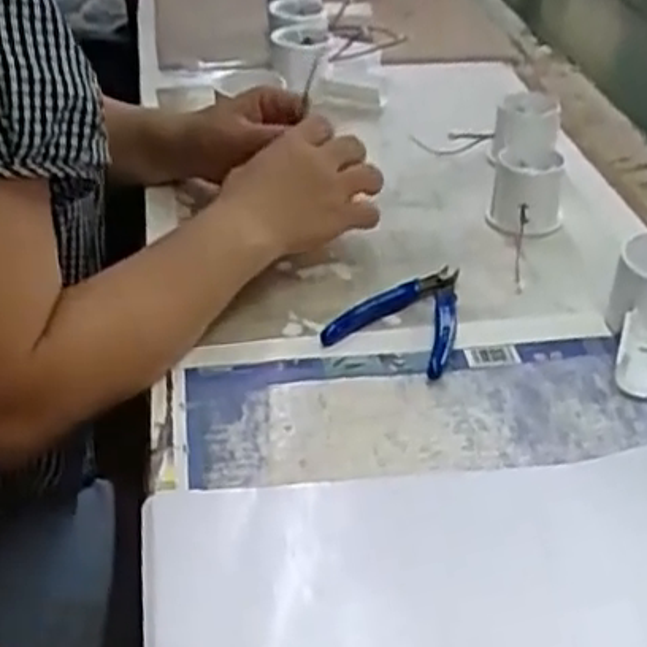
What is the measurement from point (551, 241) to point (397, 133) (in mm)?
226

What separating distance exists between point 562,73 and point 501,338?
1.687 feet

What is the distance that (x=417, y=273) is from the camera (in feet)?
2.178

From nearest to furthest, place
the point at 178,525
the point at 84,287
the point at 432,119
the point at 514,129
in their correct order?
1. the point at 178,525
2. the point at 84,287
3. the point at 514,129
4. the point at 432,119

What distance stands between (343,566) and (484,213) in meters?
0.365

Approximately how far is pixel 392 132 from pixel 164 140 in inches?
10.00

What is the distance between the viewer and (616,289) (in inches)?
23.88

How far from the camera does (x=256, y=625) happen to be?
0.422m

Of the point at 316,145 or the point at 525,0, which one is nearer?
the point at 316,145

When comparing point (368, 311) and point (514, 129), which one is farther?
point (514, 129)

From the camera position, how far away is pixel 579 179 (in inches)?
28.74

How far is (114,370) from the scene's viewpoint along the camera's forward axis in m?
0.535

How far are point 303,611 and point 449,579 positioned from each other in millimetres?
68

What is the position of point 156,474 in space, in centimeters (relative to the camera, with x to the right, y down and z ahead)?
(-8.7, 7.9, 50.0)

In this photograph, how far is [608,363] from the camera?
0.590 metres

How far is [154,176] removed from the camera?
752mm

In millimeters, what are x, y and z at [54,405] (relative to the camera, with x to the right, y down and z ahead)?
(-142, 43, 514)

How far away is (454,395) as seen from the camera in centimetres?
56.6

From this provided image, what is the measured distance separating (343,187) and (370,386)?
0.152 meters

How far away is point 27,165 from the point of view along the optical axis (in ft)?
1.597

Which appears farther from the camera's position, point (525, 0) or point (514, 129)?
point (525, 0)

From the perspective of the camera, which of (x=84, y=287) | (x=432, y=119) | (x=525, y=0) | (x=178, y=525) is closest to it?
(x=178, y=525)

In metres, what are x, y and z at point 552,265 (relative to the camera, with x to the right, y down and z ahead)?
(0.163, -0.041, 0.684)
